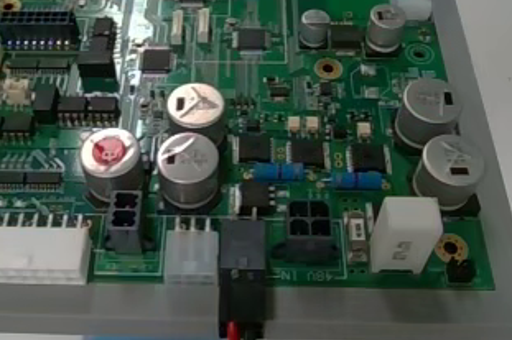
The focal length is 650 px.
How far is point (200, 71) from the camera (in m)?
0.224
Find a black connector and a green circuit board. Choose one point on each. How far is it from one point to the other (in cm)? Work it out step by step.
Black connector: at (242, 250), depth ≈ 17.0 cm
Green circuit board: at (341, 104), depth ≈ 21.5 cm
Difference in the image plane ≈ 5.5 cm
Depth difference = 21.5 - 17.0 = 4.5 cm
Total distance = sqrt(difference in the image plane^2 + depth difference^2) = sqrt(5.5^2 + 4.5^2) = 7.1 cm
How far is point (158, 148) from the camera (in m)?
0.205
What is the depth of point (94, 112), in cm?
21.0
